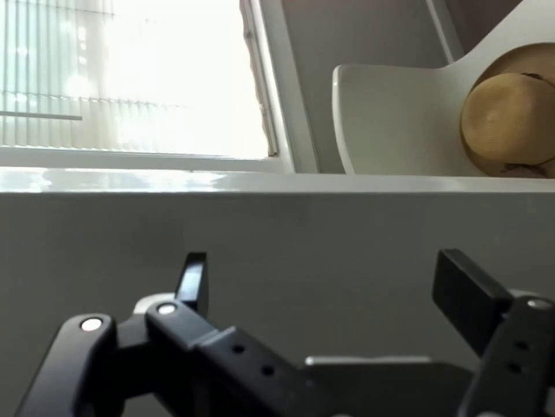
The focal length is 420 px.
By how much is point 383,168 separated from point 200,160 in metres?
0.38

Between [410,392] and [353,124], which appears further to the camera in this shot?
[353,124]

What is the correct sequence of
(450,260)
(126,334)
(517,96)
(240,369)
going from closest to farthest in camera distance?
1. (240,369)
2. (126,334)
3. (450,260)
4. (517,96)

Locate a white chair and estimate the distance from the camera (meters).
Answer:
(390, 116), 0.928 meters

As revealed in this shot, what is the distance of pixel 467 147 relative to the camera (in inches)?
37.27

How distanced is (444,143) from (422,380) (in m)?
0.95

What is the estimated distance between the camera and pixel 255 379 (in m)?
0.08

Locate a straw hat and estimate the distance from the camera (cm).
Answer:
(518, 119), 80.6 cm

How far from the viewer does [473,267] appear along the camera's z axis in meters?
0.14

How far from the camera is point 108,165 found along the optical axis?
0.82 metres

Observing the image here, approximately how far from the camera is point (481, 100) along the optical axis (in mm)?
867

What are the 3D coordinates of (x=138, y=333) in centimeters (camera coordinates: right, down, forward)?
(-3.7, 3.3, 10.9)

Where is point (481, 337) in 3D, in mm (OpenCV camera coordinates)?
(62, 40, 135)

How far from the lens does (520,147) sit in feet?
2.70

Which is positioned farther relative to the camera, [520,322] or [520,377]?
[520,322]

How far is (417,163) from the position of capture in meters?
0.92

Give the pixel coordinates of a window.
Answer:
(14, 75)

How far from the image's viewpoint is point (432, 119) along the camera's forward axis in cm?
97.4

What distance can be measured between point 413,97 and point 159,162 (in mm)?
577
